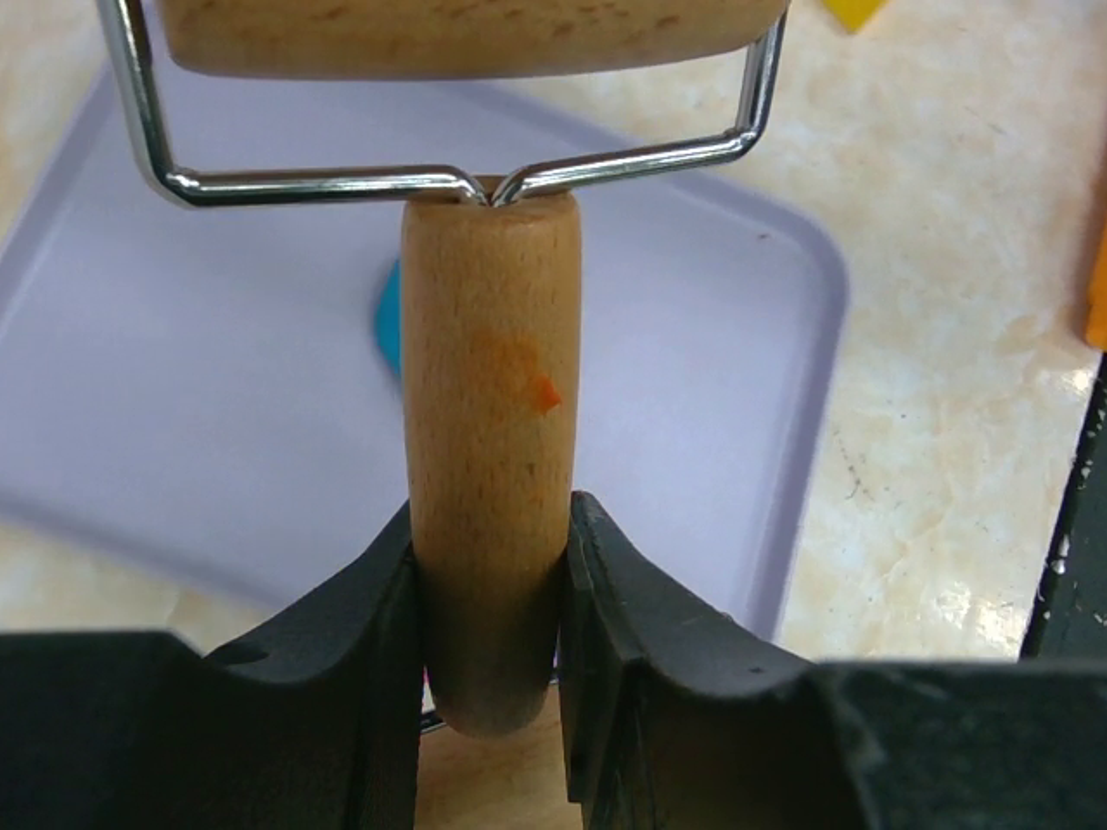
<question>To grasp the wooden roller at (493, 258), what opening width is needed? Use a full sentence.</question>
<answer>The estimated width of the wooden roller at (493, 258) is 1 inch.</answer>
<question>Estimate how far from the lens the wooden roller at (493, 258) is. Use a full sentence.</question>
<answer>The wooden roller at (493, 258) has a depth from the camera of 3 inches.</answer>
